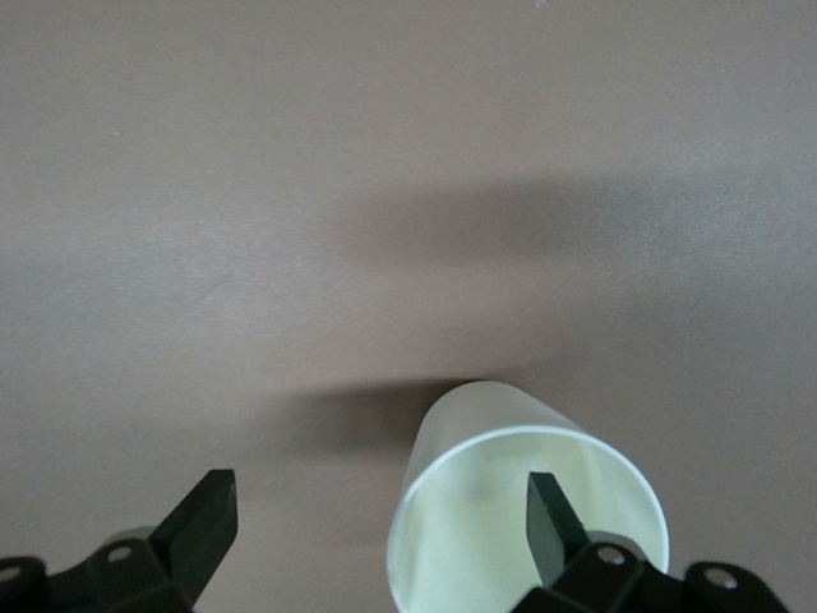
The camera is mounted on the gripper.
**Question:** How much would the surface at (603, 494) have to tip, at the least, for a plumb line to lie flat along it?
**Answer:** 4 deg

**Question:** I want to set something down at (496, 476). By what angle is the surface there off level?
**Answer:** 8 deg

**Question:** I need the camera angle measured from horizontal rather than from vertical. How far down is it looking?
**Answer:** 83 deg

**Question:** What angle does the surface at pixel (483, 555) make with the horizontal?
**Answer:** 84 deg

